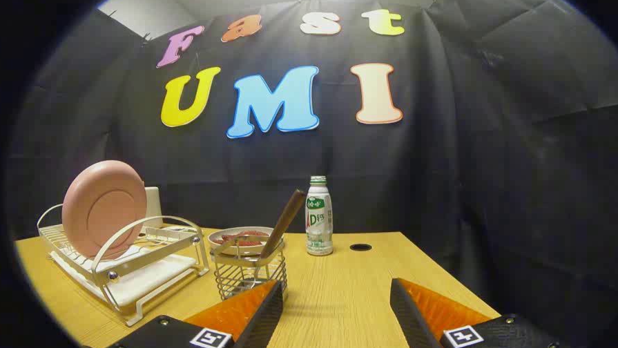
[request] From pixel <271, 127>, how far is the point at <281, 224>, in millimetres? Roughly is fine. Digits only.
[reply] 608
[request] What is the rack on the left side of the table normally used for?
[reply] Holding dishes while they dry
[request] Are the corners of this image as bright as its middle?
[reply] No, the corners are darkened, with a rounded black edge around the view.
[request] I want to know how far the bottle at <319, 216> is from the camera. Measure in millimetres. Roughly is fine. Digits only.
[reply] 486
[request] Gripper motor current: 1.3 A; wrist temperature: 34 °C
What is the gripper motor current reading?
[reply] The gripper motor current is 1.3 A.
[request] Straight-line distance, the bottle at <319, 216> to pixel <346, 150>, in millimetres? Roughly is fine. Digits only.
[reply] 347
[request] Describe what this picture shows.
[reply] A gripper reaches over a wooden table holding a dish rack with a pink plate, a small wire basket, a bowl and a bottle, in front of a black curtain with colourful letters.
